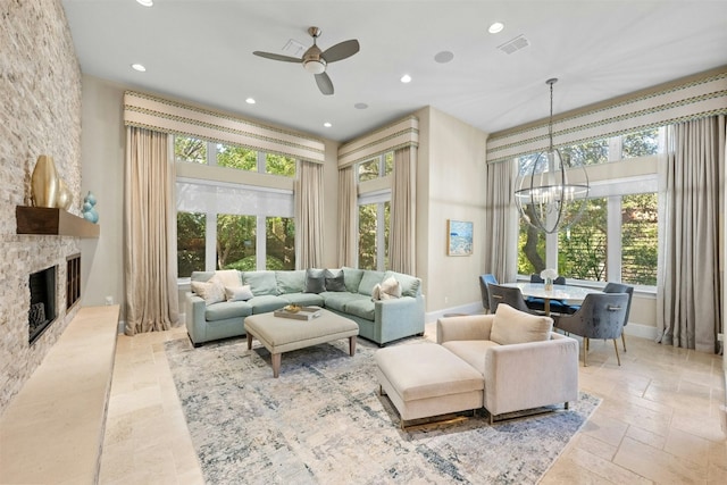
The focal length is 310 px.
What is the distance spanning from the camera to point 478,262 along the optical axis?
6027 mm

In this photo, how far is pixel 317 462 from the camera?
190cm

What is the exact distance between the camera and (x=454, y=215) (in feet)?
18.1

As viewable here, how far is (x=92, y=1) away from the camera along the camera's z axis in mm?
2877

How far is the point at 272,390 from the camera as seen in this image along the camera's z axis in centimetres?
280

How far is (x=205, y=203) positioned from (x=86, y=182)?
1488 mm

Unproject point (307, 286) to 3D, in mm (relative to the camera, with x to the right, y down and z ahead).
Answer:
(-945, 745, 5258)

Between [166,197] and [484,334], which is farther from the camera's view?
[166,197]

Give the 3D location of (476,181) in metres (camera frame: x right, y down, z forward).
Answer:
(2.14, -1.16, 5.93)

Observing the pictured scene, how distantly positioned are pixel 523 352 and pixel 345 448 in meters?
1.39

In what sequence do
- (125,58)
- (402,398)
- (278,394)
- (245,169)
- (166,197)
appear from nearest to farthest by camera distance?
(402,398), (278,394), (125,58), (166,197), (245,169)

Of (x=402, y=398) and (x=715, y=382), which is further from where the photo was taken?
(x=715, y=382)

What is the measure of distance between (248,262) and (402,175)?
10.5 ft

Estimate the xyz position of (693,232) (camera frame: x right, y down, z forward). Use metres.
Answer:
(4.15, -0.13, 3.93)

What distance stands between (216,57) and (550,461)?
16.2 ft

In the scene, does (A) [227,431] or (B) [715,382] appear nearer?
(A) [227,431]

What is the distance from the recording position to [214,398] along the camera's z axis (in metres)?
2.66

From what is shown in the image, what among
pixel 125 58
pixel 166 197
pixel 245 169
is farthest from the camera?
pixel 245 169

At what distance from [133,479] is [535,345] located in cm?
267

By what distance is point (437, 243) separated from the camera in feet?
17.2

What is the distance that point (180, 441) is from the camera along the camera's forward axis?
2096mm

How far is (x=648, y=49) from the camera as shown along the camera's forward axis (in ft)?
11.3

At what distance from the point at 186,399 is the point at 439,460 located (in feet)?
6.85
